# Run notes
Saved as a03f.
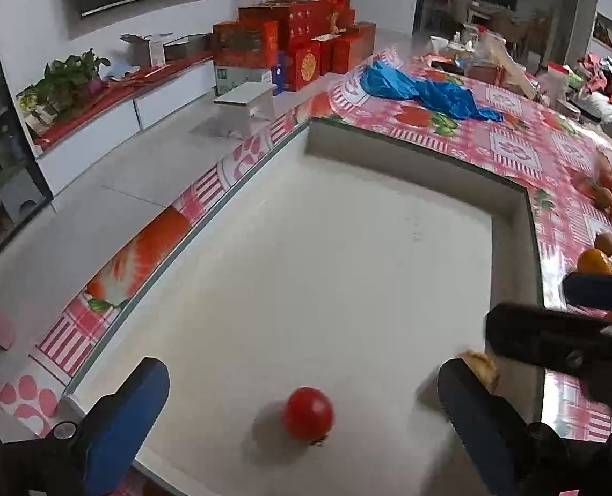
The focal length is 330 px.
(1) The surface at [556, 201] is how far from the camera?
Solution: ~29.3 centimeters
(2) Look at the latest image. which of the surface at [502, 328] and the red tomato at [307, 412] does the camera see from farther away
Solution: the red tomato at [307, 412]
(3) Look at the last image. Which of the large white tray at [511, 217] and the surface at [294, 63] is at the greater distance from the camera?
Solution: the surface at [294, 63]
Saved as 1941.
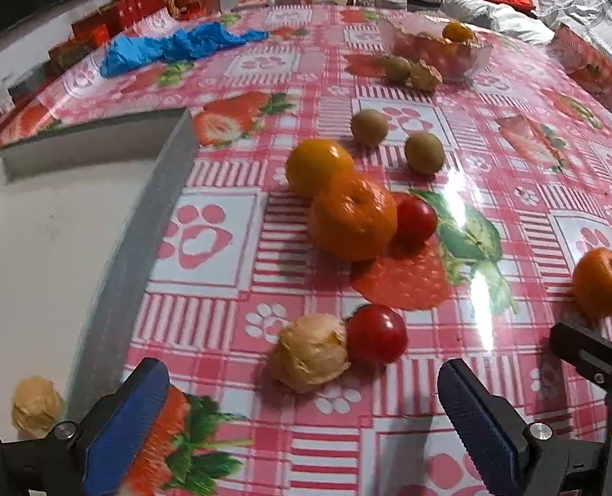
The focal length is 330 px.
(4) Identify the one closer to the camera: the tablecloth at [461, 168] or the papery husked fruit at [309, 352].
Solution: the papery husked fruit
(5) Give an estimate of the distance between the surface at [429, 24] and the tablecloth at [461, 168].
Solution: ~25.3 centimeters
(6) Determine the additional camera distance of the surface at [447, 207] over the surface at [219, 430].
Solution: ~6.8 centimeters
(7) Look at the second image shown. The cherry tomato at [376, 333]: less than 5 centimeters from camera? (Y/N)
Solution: N
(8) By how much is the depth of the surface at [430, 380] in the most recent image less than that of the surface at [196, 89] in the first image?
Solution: 155.1 centimeters
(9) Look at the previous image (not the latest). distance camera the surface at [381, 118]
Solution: ~39.3 centimeters
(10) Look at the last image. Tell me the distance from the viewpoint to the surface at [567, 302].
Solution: ~13.6 centimeters
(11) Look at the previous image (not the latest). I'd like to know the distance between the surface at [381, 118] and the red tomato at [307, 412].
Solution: ~36.8 centimeters
